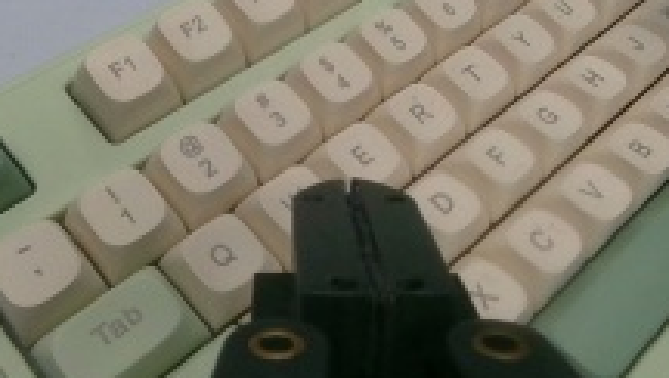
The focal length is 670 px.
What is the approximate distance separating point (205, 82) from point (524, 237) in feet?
0.250

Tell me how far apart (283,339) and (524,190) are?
0.309 ft

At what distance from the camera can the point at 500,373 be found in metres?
0.064

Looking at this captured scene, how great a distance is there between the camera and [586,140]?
0.166 m

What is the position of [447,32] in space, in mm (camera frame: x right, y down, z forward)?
(27, -38, 167)

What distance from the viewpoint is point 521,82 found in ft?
0.552

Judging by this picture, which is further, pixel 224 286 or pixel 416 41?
pixel 416 41

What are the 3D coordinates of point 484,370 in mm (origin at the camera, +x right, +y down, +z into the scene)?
(14, 17, 65)

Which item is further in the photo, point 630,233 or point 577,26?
point 577,26

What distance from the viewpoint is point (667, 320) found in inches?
5.60

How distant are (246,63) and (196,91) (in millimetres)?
16

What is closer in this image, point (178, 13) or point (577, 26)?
point (178, 13)

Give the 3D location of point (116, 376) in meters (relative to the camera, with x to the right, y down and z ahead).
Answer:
(-0.037, 0.032, 0.110)

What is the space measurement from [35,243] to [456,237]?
0.267 ft

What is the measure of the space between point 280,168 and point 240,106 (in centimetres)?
1.6

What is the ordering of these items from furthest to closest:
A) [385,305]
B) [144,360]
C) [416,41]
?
[416,41], [144,360], [385,305]

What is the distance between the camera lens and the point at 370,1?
17.6 centimetres

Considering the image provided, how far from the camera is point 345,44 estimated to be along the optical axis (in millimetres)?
161

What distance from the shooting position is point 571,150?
0.160 meters

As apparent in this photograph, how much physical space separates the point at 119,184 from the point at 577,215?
94 mm

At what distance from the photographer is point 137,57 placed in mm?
142

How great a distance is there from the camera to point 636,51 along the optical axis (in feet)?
0.580

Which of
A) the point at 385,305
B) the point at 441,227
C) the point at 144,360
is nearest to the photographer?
the point at 385,305
